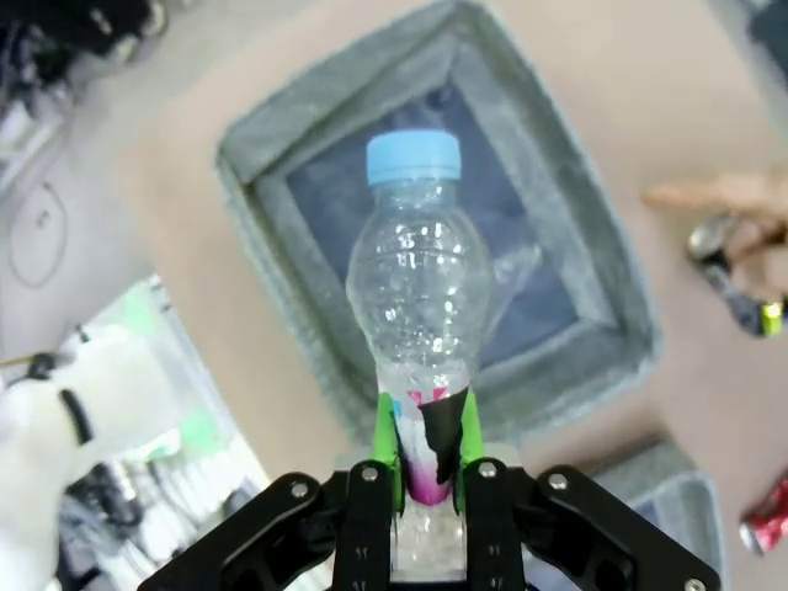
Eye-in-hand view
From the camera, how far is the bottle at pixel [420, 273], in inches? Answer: Roughly 5.1 in from the viewpoint.
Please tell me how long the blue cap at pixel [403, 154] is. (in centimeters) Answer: I make the blue cap at pixel [403, 154] about 2.9 cm.
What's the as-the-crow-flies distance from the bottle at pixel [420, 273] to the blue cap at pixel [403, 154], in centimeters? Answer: The distance is about 3.7 cm.
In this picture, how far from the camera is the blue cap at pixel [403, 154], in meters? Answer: The depth is 0.133 m.
